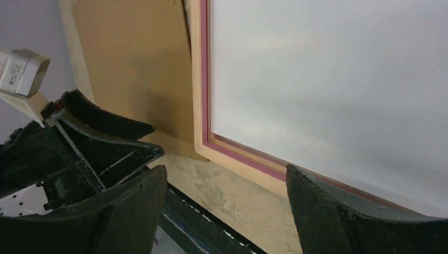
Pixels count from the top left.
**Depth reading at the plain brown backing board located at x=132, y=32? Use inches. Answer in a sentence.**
The picture puts the plain brown backing board located at x=132, y=32 at a depth of 13.7 in.

